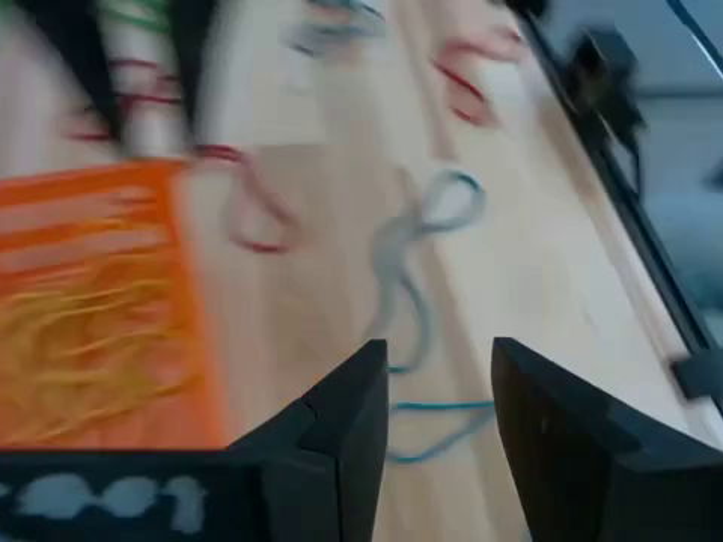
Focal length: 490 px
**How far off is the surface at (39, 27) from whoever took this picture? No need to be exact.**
I'd estimate 0.17 meters.

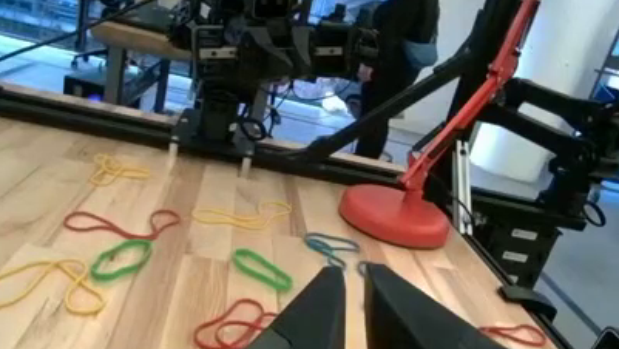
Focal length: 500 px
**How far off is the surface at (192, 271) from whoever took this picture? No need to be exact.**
I'd estimate 0.45 meters.

